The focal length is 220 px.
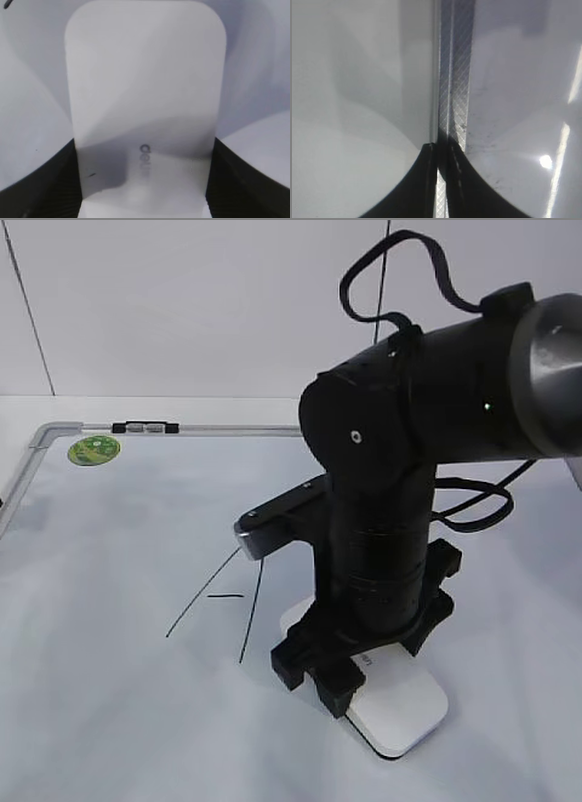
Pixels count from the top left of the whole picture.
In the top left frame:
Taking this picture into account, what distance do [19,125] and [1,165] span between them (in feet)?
0.12

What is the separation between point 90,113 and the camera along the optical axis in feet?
0.29

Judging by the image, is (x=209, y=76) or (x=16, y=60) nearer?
(x=209, y=76)

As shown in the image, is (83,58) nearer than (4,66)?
Yes

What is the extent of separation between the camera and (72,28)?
7.9 centimetres

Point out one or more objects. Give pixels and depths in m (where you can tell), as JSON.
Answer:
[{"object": "short black marker stroke", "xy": [7, 5]}, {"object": "white eraser", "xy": [145, 90], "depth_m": 0.086}]

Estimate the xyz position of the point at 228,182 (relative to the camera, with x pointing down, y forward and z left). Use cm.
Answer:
(3.0, 8.2, -3.0)

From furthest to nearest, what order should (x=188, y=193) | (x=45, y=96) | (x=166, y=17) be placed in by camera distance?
1. (x=45, y=96)
2. (x=188, y=193)
3. (x=166, y=17)

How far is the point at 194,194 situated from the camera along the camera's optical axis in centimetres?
10.5

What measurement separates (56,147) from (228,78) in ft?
0.38

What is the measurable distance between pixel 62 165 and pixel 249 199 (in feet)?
0.22

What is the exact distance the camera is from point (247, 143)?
0.14 m

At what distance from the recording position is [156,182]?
0.10m

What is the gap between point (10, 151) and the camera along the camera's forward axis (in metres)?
0.14

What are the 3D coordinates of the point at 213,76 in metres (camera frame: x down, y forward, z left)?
(-0.009, 0.085, -0.026)

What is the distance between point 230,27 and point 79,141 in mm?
92

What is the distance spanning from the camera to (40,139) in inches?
5.63

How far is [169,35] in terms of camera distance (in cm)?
8.0
